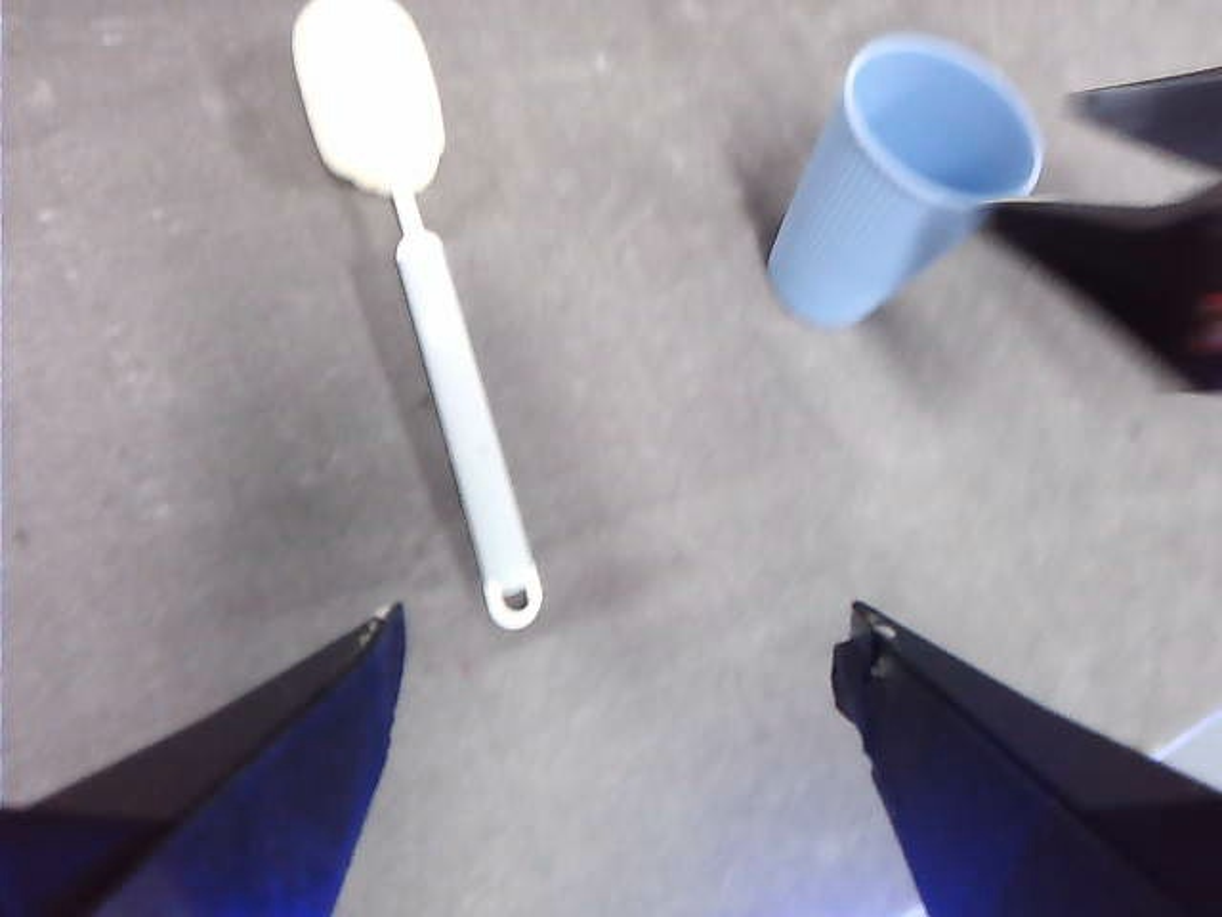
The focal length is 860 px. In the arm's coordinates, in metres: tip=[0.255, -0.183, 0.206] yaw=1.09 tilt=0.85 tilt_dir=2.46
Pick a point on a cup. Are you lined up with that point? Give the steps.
Cup: pixel (930, 138)
Spot straight below the gripper: (503, 784)
Gap right in the image ≈ 0.145 m
Gap up in the image ≈ 0.236 m
Image right, in the arm's axes = (cos(yaw), sin(yaw)) = (cos(1.09), sin(1.09)) = (0.462, 0.887)
Image up, in the arm's axes = (-sin(yaw), cos(yaw)) = (-0.887, 0.462)
Move = gap right · image right + gap up · image up = 0.145 · (0.462, 0.887) + 0.236 · (-0.887, 0.462) = (-0.142, 0.238) m
Target = tip + move = (0.255, -0.183) + (-0.142, 0.238) = (0.113, 0.055) m
Distance to move = √((-0.142)² + 0.238²) = 0.277 m
Lined up (within 0.02 m)? 0.277 ≥ 0.02, so no
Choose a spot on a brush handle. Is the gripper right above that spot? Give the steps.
Brush handle: pixel (478, 459)
Spot straight below the gripper: (503, 784)
Gap right in the image ≈ -0.019 m
Gap up in the image ≈ 0.115 m
Image right, in the arm's axes = (cos(yaw), sin(yaw)) = (cos(1.09), sin(1.09)) = (0.462, 0.887)
Image up, in the arm's axes = (-sin(yaw), cos(yaw)) = (-0.887, 0.462)
Move = gap right · image right + gap up · image up = -0.019 · (0.462, 0.887) + 0.115 · (-0.887, 0.462) = (-0.111, 0.036) m
Target = tip + move = (0.255, -0.183) + (-0.111, 0.036) = (0.144, -0.147) m
Distance to move = √((-0.111)² + 0.036²) = 0.117 m
Lined up (within 0.02 m)? 0.117 ≥ 0.02, so no
